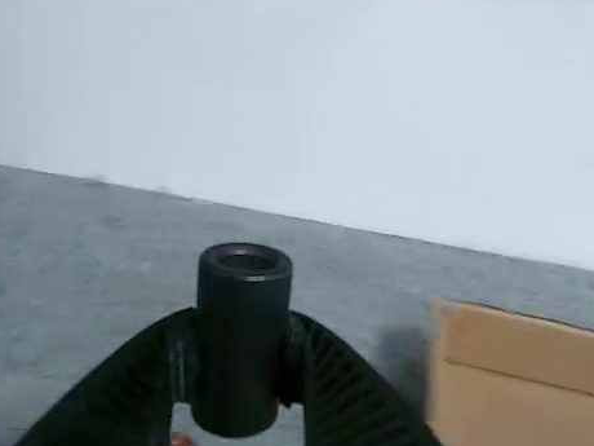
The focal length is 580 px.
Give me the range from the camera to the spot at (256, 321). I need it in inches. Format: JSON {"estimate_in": 4.6}
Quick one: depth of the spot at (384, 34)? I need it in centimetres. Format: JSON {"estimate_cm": 41.3}
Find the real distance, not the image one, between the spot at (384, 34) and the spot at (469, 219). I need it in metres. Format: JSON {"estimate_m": 0.158}
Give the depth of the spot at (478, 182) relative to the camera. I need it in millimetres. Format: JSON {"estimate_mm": 451}
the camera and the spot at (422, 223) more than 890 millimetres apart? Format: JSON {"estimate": false}
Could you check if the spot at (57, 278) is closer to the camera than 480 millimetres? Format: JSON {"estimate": true}
